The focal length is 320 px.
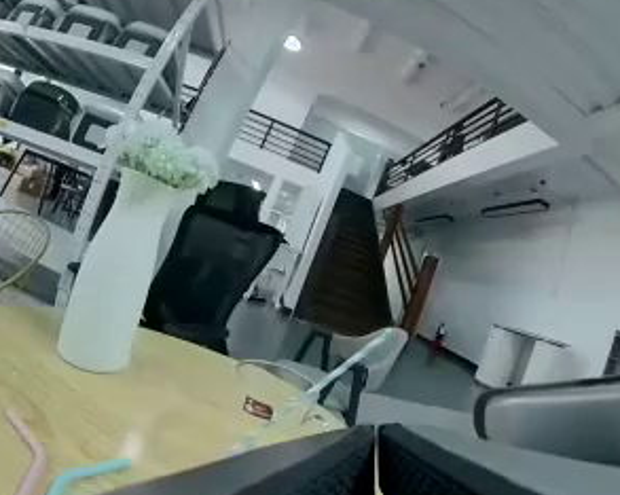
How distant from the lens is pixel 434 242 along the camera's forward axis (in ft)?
19.90

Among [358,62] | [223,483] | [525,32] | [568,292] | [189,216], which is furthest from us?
[358,62]

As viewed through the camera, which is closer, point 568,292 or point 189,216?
point 189,216

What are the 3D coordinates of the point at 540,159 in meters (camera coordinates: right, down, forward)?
(2.312, -0.952, 2.702)

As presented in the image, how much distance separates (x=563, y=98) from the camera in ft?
6.51

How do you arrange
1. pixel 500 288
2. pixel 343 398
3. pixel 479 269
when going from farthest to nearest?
pixel 479 269 → pixel 500 288 → pixel 343 398

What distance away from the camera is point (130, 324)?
37.9cm

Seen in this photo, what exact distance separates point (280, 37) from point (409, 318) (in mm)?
3465

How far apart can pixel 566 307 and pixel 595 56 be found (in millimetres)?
2635

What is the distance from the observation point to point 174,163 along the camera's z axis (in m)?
0.35

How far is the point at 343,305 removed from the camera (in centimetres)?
424.1

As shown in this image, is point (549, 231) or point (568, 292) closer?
point (568, 292)

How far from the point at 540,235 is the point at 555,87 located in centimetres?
231.7

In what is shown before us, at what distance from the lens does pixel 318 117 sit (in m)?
7.84

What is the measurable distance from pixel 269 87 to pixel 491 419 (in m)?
8.37

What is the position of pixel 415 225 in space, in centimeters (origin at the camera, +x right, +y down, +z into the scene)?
(217.5, -48.3, 637.2)

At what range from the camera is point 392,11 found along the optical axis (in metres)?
1.84

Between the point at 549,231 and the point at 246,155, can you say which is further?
the point at 246,155

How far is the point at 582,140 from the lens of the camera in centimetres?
201.0

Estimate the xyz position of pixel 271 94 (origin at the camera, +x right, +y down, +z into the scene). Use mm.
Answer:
(-986, -3682, 7459)

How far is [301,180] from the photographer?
7.50m

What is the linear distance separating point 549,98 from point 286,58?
6.61 metres

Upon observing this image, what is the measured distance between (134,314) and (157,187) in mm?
158
